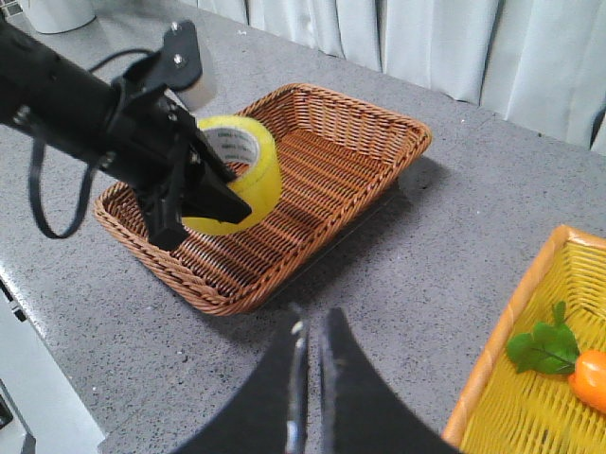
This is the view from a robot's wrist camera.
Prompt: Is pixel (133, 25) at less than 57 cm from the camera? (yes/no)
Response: no

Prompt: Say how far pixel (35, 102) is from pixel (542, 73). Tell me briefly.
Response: 54.5 cm

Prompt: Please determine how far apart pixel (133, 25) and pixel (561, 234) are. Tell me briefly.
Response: I'd say 99.6 cm.

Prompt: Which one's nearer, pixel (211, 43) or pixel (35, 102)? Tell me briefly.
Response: Pixel (35, 102), by the look of it.

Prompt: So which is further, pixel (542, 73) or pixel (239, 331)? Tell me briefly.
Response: Pixel (542, 73).

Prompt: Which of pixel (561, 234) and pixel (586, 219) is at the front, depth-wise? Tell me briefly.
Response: I'd say pixel (561, 234).

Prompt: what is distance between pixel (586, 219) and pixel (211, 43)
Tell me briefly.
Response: I get 75.1 cm.

